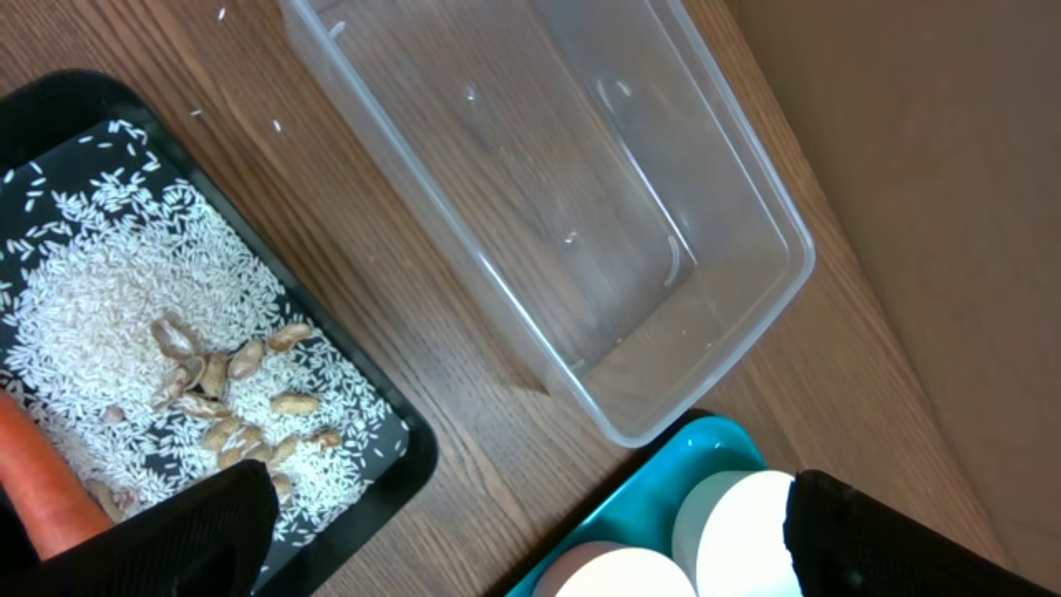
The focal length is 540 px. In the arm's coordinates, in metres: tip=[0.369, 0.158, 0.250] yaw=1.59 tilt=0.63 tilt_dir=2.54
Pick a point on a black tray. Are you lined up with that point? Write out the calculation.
Black tray: pixel (75, 98)
Going straight down, the gripper lands at: (367, 370)
Gap right in the image: about -0.142 m
Gap up in the image: about 0.137 m
Image right, in the arm's axes = (cos(yaw), sin(yaw)) = (cos(1.59), sin(1.59)) = (-0.019, 1.000)
Image up, in the arm's axes = (-sin(yaw), cos(yaw)) = (-1.000, -0.019)
Move = gap right * image right + gap up * image up = -0.142 * (-0.019, 1.000) + 0.137 * (-1.000, -0.019) = (-0.134, -0.145) m
Target = tip + move = (0.369, 0.158) + (-0.134, -0.145) = (0.235, 0.013) m
Length of the move = sqrt((-0.134)^2 + (-0.145)^2) = 0.197 m
Lined up (within 0.02 m)? 0.197 >= 0.02, so no
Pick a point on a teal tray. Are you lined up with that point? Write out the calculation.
Teal tray: pixel (708, 448)
Going straight down, the gripper lands at: (367, 370)
Gap right in the image: about 0.259 m
Gap up in the image: about -0.067 m
Image right, in the arm's axes = (cos(yaw), sin(yaw)) = (cos(1.59), sin(1.59)) = (-0.019, 1.000)
Image up, in the arm's axes = (-sin(yaw), cos(yaw)) = (-1.000, -0.019)
Move = gap right * image right + gap up * image up = 0.259 * (-0.019, 1.000) + (-0.067) * (-1.000, -0.019) = (0.062, 0.260) m
Target = tip + move = (0.369, 0.158) + (0.062, 0.260) = (0.431, 0.418) m
Length of the move = sqrt(0.062^2 + 0.260^2) = 0.267 m
Lined up (within 0.02 m)? 0.267 >= 0.02, so no
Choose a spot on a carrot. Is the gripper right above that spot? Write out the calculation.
Carrot: pixel (63, 519)
Going straight down, the gripper lands at: (367, 370)
Gap right in the image: about -0.138 m
Gap up in the image: about -0.065 m
Image right, in the arm's axes = (cos(yaw), sin(yaw)) = (cos(1.59), sin(1.59)) = (-0.019, 1.000)
Image up, in the arm's axes = (-sin(yaw), cos(yaw)) = (-1.000, -0.019)
Move = gap right * image right + gap up * image up = -0.138 * (-0.019, 1.000) + (-0.065) * (-1.000, -0.019) = (0.068, -0.137) m
Target = tip + move = (0.369, 0.158) + (0.068, -0.137) = (0.437, 0.021) m
Length of the move = sqrt(0.068^2 + (-0.137)^2) = 0.153 m
Lined up (within 0.02 m)? 0.153 >= 0.02, so no
